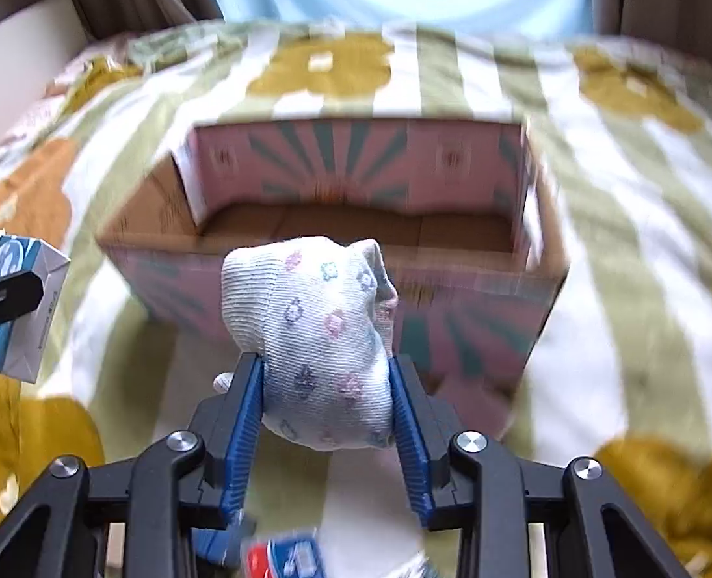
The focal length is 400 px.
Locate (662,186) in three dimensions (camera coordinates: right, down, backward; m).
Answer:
(0.360, -0.111, -0.352)

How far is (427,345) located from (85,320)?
12.82 inches

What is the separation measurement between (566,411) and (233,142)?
0.366 m

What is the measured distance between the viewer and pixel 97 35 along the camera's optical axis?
81.6 cm

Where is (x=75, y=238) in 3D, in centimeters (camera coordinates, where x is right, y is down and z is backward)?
(-33.7, -5.7, -39.4)

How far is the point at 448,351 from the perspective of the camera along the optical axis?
245 millimetres

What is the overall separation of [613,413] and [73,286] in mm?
509

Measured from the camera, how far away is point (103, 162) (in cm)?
43.8

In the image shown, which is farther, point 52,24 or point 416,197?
point 52,24

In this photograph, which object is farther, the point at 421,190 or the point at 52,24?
the point at 52,24

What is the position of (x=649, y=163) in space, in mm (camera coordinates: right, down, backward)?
(375, -149, -384)

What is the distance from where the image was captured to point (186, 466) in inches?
2.63

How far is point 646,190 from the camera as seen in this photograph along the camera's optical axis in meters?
0.351

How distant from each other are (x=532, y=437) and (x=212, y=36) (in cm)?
87.8

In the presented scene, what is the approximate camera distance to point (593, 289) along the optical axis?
28.5 cm

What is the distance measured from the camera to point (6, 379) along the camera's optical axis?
289 millimetres

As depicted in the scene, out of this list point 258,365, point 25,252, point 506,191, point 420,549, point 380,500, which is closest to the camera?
point 258,365

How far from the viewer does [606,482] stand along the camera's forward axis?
0.060 metres

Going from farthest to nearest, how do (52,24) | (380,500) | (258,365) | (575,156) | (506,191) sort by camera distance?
(52,24) → (575,156) → (506,191) → (380,500) → (258,365)

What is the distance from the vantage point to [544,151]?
441 mm

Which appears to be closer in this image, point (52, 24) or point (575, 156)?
point (575, 156)

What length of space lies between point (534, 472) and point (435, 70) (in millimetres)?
632

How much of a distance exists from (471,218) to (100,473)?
34.0 centimetres
